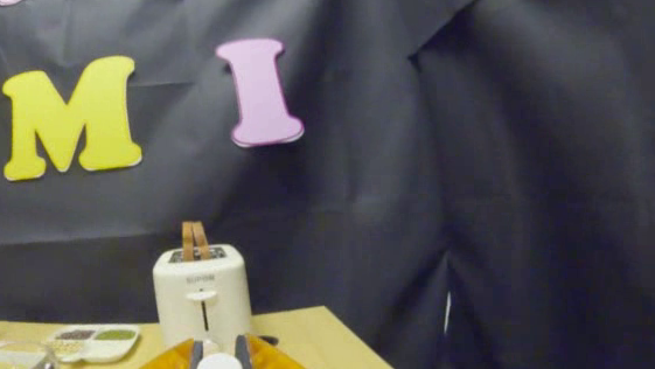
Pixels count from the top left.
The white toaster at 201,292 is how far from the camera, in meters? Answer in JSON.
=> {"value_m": 0.403}
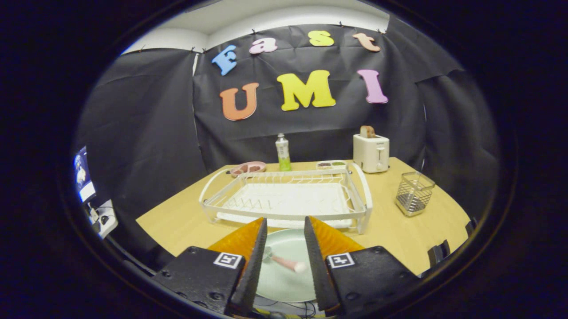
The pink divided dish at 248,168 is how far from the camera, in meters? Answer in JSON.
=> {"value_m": 0.788}
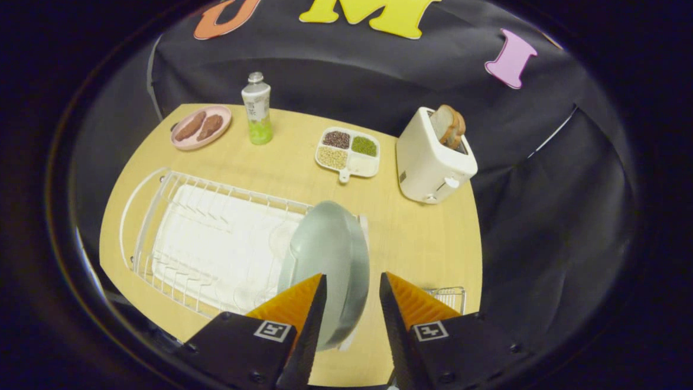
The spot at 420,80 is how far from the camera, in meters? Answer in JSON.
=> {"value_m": 0.441}
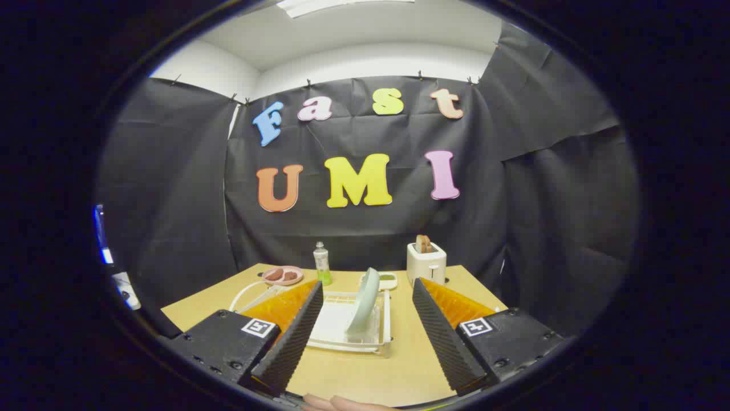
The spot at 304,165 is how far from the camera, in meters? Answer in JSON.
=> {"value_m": 0.965}
